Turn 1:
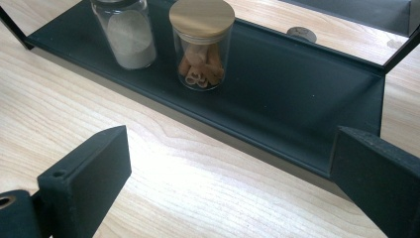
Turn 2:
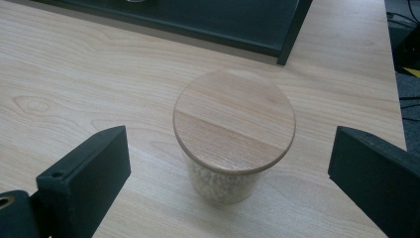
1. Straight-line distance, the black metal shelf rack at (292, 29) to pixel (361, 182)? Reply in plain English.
Close to 17.8 centimetres.
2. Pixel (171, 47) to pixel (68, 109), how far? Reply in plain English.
The distance is about 13.4 centimetres.
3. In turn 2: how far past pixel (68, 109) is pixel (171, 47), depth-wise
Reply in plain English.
Estimated 4.6 centimetres.
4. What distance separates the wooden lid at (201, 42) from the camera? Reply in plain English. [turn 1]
That's 20.7 centimetres.
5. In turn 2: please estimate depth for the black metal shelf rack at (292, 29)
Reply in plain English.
The camera is 21.4 centimetres from the black metal shelf rack at (292, 29).
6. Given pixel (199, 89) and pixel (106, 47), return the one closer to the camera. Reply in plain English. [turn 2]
pixel (199, 89)
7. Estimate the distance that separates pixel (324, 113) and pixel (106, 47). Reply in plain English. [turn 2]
~26.4 centimetres
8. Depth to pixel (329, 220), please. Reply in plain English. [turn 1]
I'd estimate 20.9 centimetres.
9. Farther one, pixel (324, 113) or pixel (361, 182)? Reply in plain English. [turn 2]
That would be pixel (324, 113).
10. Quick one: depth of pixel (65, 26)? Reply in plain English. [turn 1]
Around 32.5 centimetres.
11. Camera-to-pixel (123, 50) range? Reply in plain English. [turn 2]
About 26.5 centimetres from the camera.
